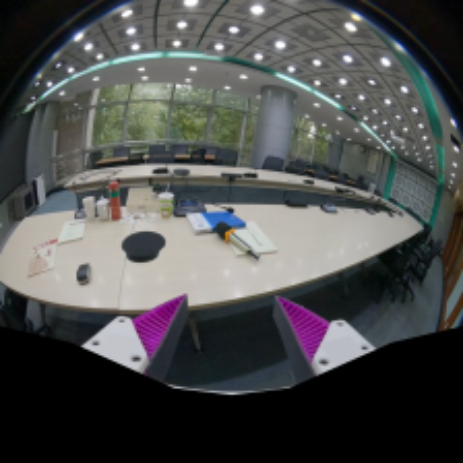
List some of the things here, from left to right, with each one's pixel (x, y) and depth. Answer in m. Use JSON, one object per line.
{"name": "black office chair", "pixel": [91, 160], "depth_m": 3.628}
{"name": "white bottle", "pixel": [102, 205], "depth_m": 0.820}
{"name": "red bottle", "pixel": [114, 189], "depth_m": 0.827}
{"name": "black office chair", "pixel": [120, 151], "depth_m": 3.724}
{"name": "black office chair", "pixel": [160, 158], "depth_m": 2.752}
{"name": "green and white cup", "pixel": [164, 201], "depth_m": 0.947}
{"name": "black office chair", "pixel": [178, 149], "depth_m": 4.620}
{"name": "black office chair", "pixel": [197, 156], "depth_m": 3.289}
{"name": "blue folder", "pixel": [220, 215], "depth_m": 1.072}
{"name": "black office chair", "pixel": [228, 158], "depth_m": 3.533}
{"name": "white notebook", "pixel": [251, 234], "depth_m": 0.963}
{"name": "black office chair", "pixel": [273, 164], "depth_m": 3.873}
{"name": "black office chair", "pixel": [296, 166], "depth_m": 4.533}

